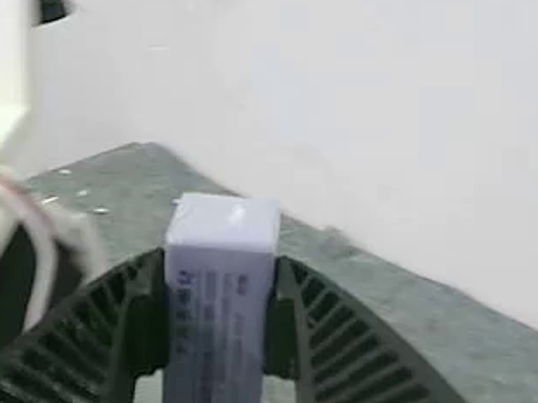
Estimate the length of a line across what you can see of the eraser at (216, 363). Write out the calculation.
Actual span ≈ 1.4 cm
Opposite edges: (171, 360), (262, 367)
Span in pixels = sqrt((262 - 171)^2 + (367 - 360)^2) = 91 px
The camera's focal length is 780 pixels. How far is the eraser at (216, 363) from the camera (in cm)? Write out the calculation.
Depth = focal length * actual span / span in pixels = 780 * 1.4 / 91 = 12.0 cm
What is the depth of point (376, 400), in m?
0.091
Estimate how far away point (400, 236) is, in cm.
61.6
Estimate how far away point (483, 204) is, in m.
0.556
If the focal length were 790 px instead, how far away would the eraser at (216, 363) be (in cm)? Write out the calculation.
Depth = focal length * actual span / span in pixels = 790 * 1.4 / 91 = 12.2 cm
